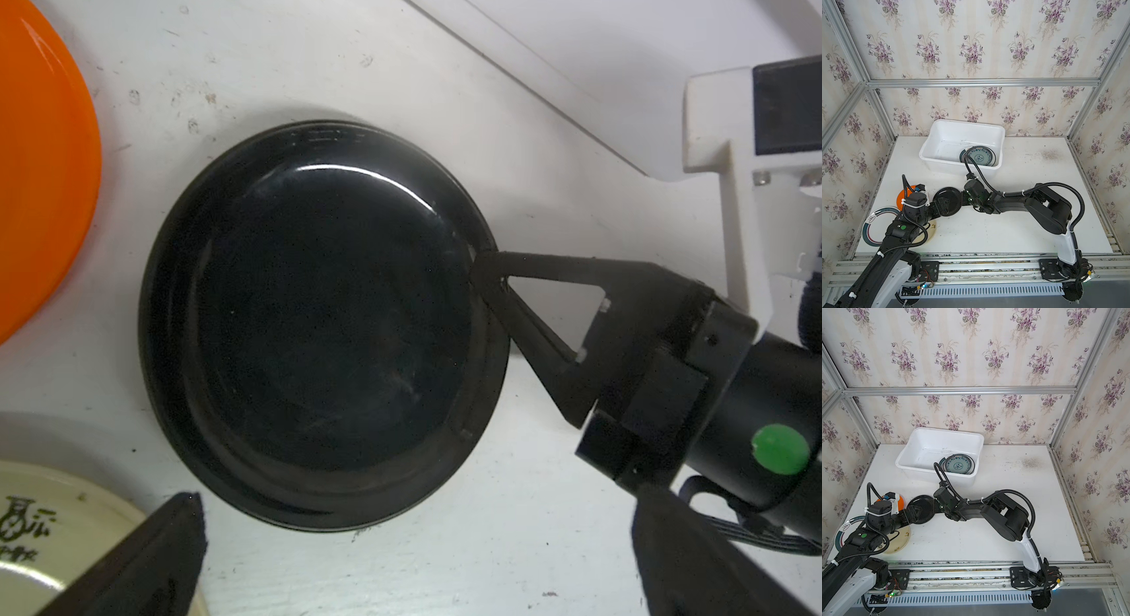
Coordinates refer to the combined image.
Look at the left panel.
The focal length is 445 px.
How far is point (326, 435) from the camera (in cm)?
17.7
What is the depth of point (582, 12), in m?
0.217
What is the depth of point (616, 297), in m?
0.170
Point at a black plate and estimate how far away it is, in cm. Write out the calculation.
Position in the image: (319, 323)
Edges: (141, 354), (482, 301)
Apparent span = √((482 − 141)² + (354 − 301)²) = 345 px
Actual span ≈ 14.0 cm
Depth = focal length × actual span / apparent span = 445 × 14.0 / 345 = 18.1 cm
